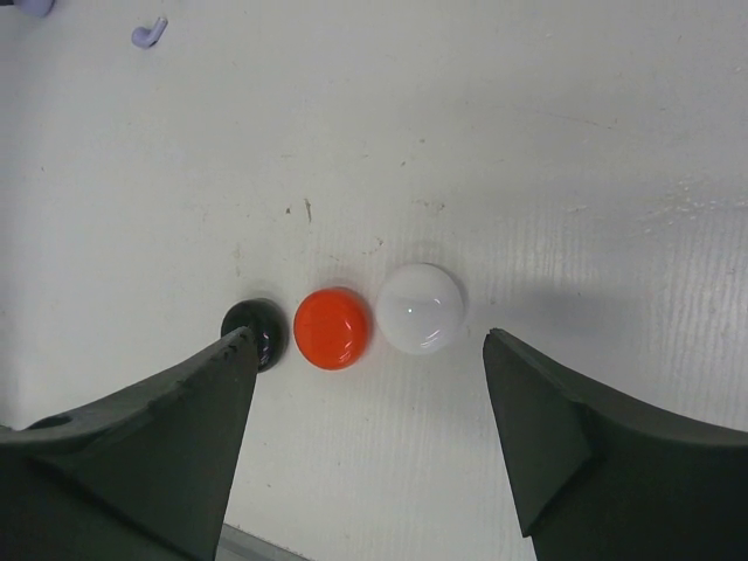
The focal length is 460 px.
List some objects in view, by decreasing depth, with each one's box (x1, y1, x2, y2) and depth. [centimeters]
purple plastic hook: [131, 18, 168, 49], 35.3 cm
black round button: [221, 298, 289, 372], 29.2 cm
red round button: [293, 288, 370, 370], 26.7 cm
white round button: [375, 264, 464, 354], 25.3 cm

